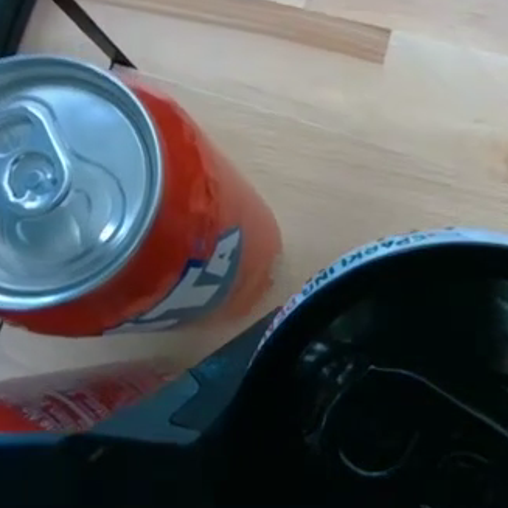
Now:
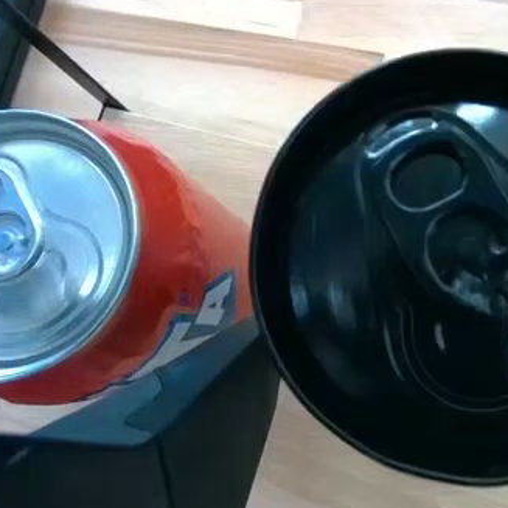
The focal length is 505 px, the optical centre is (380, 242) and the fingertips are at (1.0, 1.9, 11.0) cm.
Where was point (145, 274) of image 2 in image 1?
[165, 219]
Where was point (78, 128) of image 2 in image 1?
[108, 77]
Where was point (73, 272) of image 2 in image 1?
[98, 213]
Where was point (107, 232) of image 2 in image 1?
[132, 177]
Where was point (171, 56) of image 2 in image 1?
[180, 18]
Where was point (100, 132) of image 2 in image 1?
[128, 83]
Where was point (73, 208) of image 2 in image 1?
[101, 154]
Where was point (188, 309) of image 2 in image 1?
[201, 256]
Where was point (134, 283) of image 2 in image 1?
[154, 227]
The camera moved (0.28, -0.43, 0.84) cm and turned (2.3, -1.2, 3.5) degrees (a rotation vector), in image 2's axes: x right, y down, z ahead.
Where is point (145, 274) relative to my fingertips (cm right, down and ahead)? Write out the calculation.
Same point in image 1: (165, 219)
Lens distortion: small
Without the rotation = (165, 219) rotated by (-2.3, 1.2, -3.5) degrees = (177, 252)
Shift in x = 177 - 145 = 32 px
Pixels from centre = 177 - 380 = -203 px
Depth = (focal length * move right - pixels from centre * move ahead) / shift = (505 * 0.28 - (-203) * 0.84) / 32 = (141.4 - (-170.52)) / 32 = 311.92 / 32 = 9.7 cm
Right of the camera = (x - centre x) * depth / focal length = (145 - 380) * 9.7 / 505 = -4.5 cm
Down from the camera = (y - centre y) * depth / focal length = (274 - 242) * 9.7 / 505 = 0.6 cm
From the fingertips = (right, down, depth) - fingertips = (-4.5, 0.6, 9.7) - (1.0, 1.9, 11.0) = (-5.5, -1.3, -1.3) cm
Is that point where the fingertips would close? no
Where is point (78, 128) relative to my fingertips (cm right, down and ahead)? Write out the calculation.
Same point in image 1: (108, 77)
Lens distortion: small
Without the rotation = (108, 77) rotated by (-2.3, 1.2, -3.5) degrees = (116, 117)
Shift in x = 116 - 78 = 38 px
Pixels from centre = 116 - 380 = -264 px
Depth = (focal length * move right - pixels from centre * move ahead) / shift = (505 * 0.28 - (-264) * 0.84) / 38 = (141.4 - (-221.76)) / 38 = 363.16 / 38 = 9.6 cm
Right of the camera = (x - centre x) * depth / focal length = (78 - 380) * 9.6 / 505 = -5.7 cm
Down from the camera = (y - centre y) * depth / focal length = (128 - 242) * 9.6 / 505 = -2.2 cm
From the fingertips = (right, down, depth) - fingertips = (-5.7, -2.2, 9.6) - (1.0, 1.9, 11.0) = (-6.7, -4.1, -1.4) cm
Is that point where the fingertips would close? no
